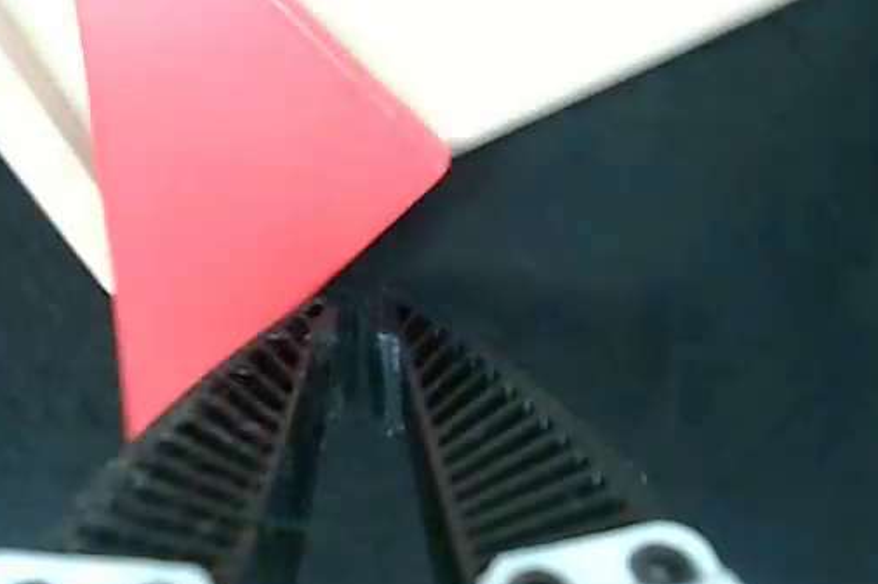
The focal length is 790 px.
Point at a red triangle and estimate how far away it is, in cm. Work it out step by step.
Pixel: (216, 152)
Opposite edges: (91, 120), (379, 84)
Apparent span = sqrt((379 - 91)^2 + (120 - 84)^2) = 290 px
True span: about 4.4 cm
Distance = focal length * true span / apparent span = 790 * 4.4 / 290 = 12.0 cm
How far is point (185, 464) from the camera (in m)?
0.09
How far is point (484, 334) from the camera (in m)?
0.14
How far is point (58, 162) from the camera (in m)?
0.12
